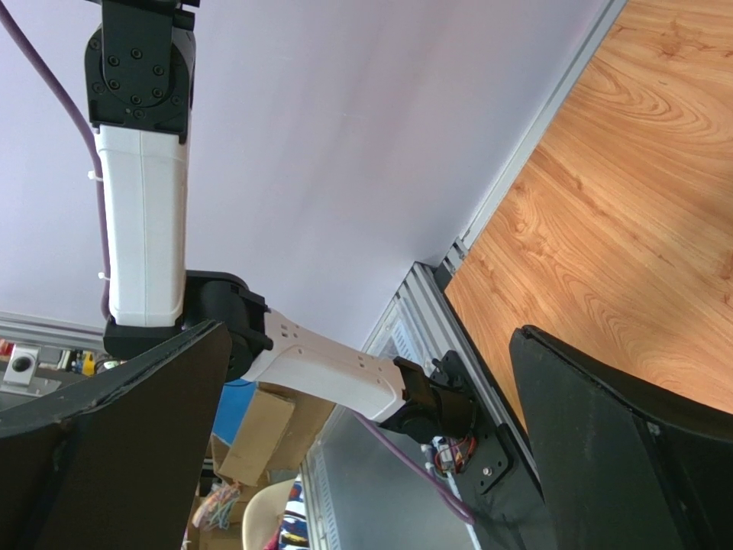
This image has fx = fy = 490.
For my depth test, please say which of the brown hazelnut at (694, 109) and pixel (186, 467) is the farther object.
No brown hazelnut visible
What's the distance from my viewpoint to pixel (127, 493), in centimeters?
Roughly 8.9 cm
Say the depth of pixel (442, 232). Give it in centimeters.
Roughly 87.1 cm
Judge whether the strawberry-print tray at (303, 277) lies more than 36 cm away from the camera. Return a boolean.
Strawberry-print tray not found
